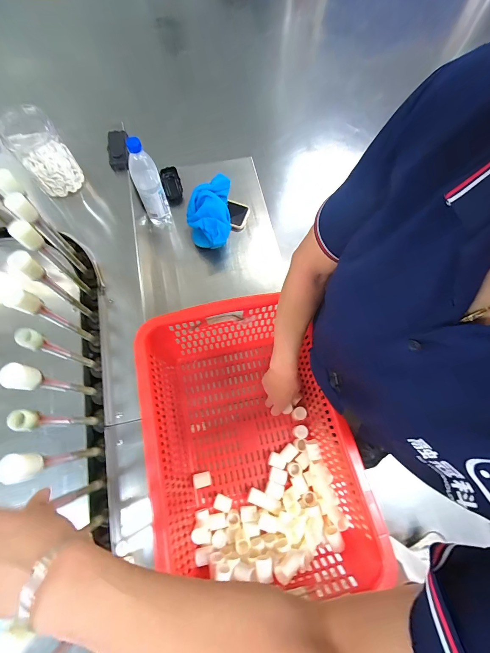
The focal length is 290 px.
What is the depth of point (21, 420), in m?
0.32
